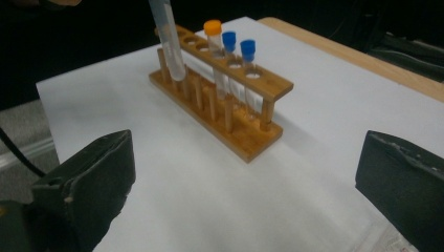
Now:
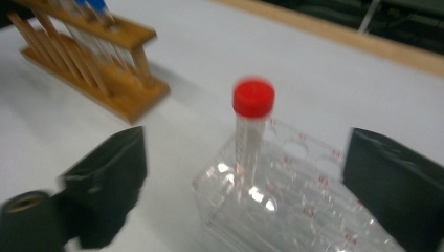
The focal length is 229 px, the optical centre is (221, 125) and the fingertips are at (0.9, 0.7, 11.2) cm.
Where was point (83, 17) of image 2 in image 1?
[224, 59]
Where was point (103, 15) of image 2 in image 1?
[248, 62]
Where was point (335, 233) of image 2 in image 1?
out of view
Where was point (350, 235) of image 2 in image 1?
out of view
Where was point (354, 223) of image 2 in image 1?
out of view
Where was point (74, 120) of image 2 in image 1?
[194, 147]
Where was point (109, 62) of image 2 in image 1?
[226, 98]
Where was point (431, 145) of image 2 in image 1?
out of view
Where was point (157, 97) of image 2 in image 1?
[271, 139]
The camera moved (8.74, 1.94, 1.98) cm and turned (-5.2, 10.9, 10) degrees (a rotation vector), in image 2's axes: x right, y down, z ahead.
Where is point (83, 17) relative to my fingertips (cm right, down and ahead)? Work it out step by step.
In image 1: (224, 59)
Lens distortion: small
Without the rotation = (224, 59) rotated by (5.2, -10.9, -10) degrees = (165, 39)
Disparity in x = 165 - 83 = 82 px
Pixels from centre = 165 - 221 = -56 px
Depth = (focal length * move right - pixels from centre * move ahead) / disparity = (229 * 8.74 - (-56) * 1.98) / 82 = (2001.46 - (-110.88)) / 82 = 2112.34 / 82 = 25.8 cm
Right of the camera ~ -15.8 cm
Down from the camera ~ -12.3 cm
Offset = (right, down, depth) - fingertips = (-15.8, -12.3, 25.8) - (0.9, 0.7, 11.2) = (-16.7, -13.0, 14.6) cm
If I closed now, would that point be between the fingertips? no
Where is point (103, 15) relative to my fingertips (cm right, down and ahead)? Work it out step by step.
In image 1: (248, 62)
Lens distortion: small
Without the rotation = (248, 62) rotated by (5.2, -10.9, -10) degrees = (191, 39)
Disparity in x = 191 - 103 = 88 px
Pixels from centre = 191 - 221 = -30 px
Depth = (focal length * move right - pixels from centre * move ahead) / disparity = (229 * 8.74 - (-30) * 1.98) / 88 = (2001.46 - (-59.4)) / 88 = 2060.86 / 88 = 23.4 cm
Right of the camera ~ -12.3 cm
Down from the camera ~ -11.4 cm
Offset = (right, down, depth) - fingertips = (-12.3, -11.4, 23.4) - (0.9, 0.7, 11.2) = (-13.2, -12.1, 12.2) cm
If I closed now, would that point be between the fingertips? no
